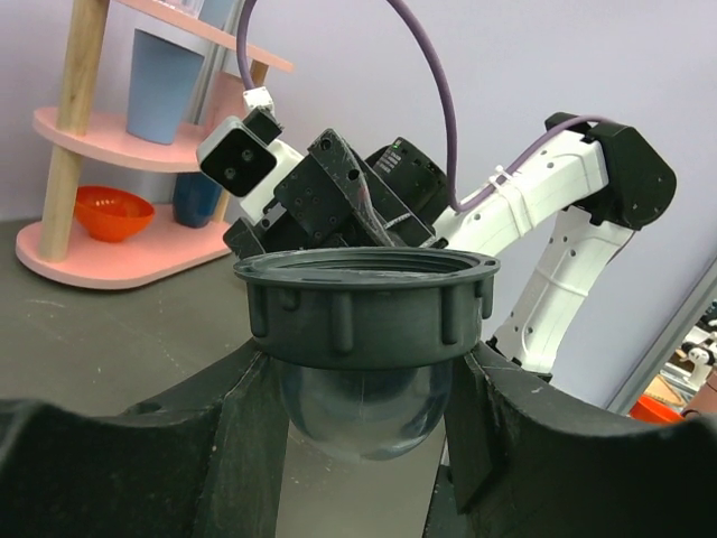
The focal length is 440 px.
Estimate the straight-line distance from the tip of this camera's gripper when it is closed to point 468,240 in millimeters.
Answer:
269

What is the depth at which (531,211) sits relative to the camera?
1.345 feet

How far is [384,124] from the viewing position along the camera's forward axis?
826 millimetres

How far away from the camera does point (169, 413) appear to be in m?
0.071

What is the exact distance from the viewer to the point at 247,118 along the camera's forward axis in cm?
30.0

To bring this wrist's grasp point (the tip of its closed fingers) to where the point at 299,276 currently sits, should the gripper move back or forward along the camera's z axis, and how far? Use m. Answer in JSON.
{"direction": "back", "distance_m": 0.047}

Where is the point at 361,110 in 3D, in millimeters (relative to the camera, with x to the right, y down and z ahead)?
(-6, -304, 834)

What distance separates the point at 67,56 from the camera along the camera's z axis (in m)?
0.458

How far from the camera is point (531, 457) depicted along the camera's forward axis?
6.3cm

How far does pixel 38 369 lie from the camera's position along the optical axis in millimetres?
431

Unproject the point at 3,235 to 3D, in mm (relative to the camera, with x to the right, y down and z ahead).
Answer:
(-507, -48, 609)

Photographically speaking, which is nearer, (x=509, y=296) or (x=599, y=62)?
(x=599, y=62)

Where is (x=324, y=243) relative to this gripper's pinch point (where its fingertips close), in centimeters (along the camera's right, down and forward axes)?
(-2.8, -3.7, 14.7)

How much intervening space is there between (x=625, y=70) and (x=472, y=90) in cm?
23.9

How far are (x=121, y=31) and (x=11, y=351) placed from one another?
1.751 ft

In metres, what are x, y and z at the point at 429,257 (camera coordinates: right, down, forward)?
(0.020, -0.004, 0.136)

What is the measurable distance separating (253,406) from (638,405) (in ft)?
3.347

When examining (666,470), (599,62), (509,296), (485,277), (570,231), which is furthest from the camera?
(509,296)

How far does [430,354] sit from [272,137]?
25.5 centimetres

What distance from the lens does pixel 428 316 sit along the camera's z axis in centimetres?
9.4

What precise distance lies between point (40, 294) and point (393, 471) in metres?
0.476

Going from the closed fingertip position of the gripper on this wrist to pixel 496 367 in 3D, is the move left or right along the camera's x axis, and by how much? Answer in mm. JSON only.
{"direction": "right", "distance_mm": 29}

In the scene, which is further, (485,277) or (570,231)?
(570,231)

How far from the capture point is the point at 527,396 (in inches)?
3.22

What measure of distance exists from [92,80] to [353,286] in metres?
0.531

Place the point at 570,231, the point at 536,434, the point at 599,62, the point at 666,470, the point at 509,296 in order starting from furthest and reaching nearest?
the point at 509,296
the point at 599,62
the point at 570,231
the point at 536,434
the point at 666,470

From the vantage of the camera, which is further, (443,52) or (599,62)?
(443,52)
